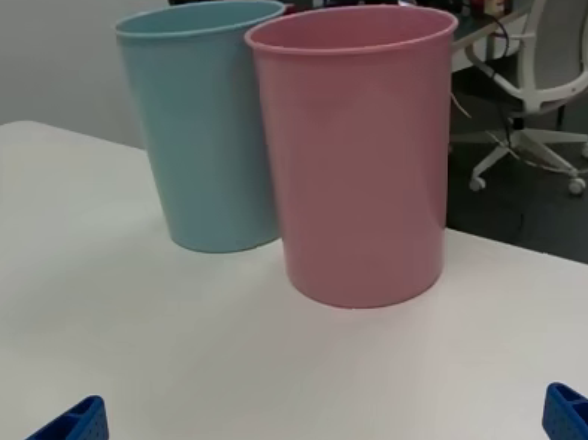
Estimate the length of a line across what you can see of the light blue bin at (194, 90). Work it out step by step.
Actual span ≈ 26.3 cm
Edges: (199, 3), (199, 249)
Apparent span = 249 - 3 = 246 px
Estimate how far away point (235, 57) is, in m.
0.511
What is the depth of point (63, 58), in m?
1.643
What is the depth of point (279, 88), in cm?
42.8
